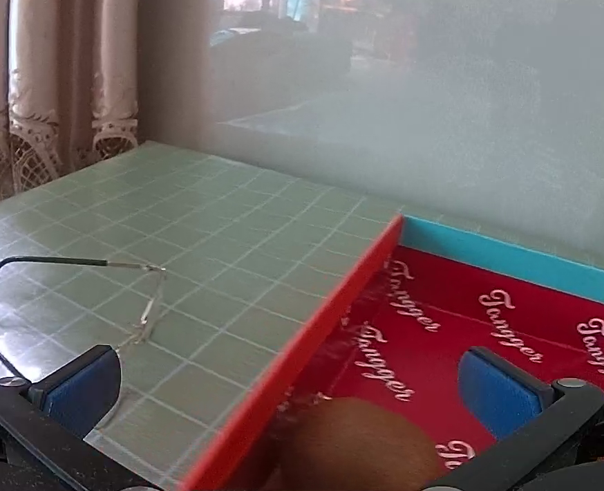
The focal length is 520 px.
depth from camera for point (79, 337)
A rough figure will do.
approximately 269 mm

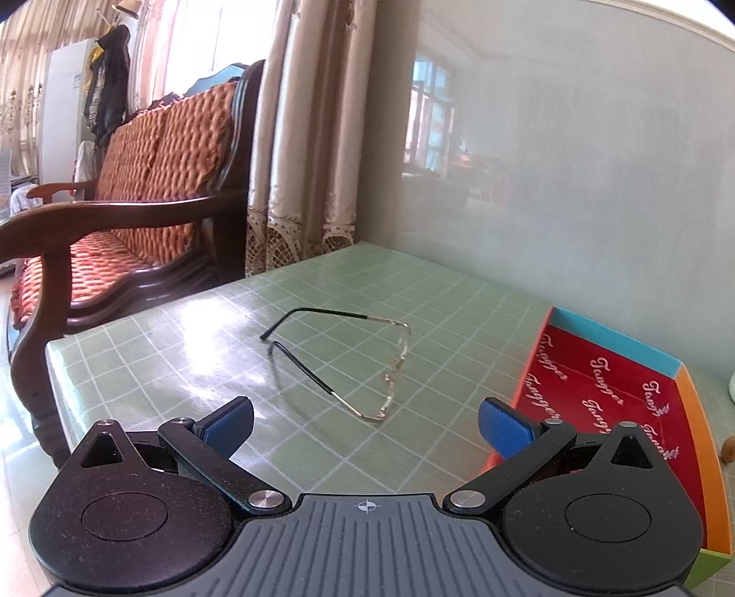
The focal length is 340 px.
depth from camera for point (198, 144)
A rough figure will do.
approximately 696 mm

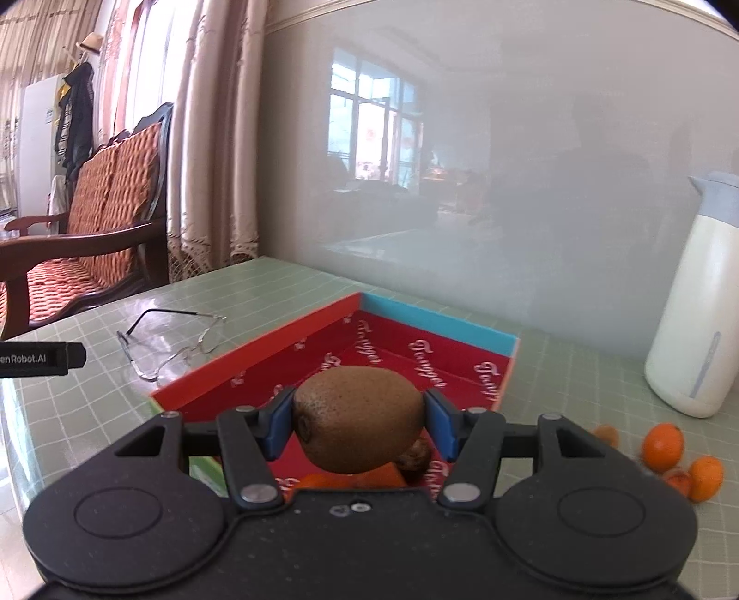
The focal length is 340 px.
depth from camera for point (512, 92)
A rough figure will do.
approximately 381 mm

